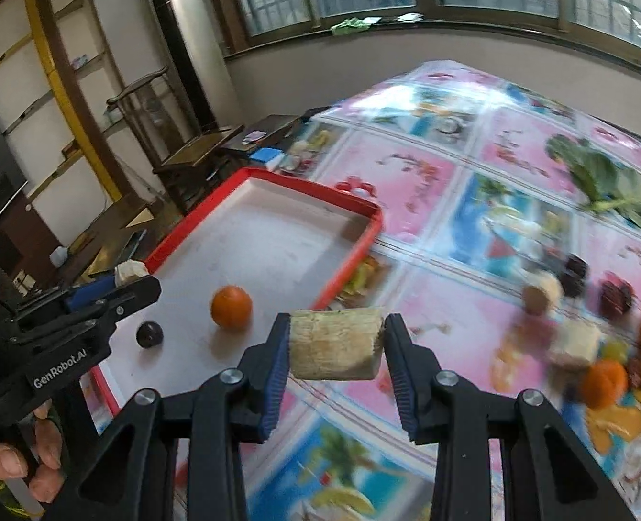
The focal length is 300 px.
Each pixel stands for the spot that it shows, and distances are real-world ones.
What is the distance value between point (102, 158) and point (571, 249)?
2124mm

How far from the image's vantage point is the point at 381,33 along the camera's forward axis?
40.15 inches

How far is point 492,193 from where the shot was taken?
0.884 feet

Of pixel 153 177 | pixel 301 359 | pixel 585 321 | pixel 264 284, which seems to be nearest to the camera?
pixel 301 359

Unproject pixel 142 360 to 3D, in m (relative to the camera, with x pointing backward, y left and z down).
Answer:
(-0.239, 0.175, 0.099)

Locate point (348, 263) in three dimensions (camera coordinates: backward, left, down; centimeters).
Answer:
(-22.5, -2.1, 0.2)

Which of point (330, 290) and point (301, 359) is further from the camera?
point (330, 290)

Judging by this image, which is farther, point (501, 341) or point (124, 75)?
point (124, 75)

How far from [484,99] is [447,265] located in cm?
28.8

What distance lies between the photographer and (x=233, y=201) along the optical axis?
0.357m

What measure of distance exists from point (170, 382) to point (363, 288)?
0.191 meters

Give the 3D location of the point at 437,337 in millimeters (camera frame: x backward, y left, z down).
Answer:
(-198, -85, 57)

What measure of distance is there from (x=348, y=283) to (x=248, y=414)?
7.38 inches

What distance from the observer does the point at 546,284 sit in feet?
0.546

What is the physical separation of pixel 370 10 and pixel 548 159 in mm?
1369

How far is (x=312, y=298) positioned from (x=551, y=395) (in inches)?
8.06

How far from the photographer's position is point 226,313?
0.732ft

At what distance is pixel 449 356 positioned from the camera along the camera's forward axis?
0.610 ft

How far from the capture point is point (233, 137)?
4.644ft

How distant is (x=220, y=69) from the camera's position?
1.503 metres

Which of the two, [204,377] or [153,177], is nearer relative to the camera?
[204,377]

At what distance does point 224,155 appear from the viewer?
1.388 m

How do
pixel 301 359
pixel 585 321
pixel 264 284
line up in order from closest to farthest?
pixel 301 359
pixel 585 321
pixel 264 284
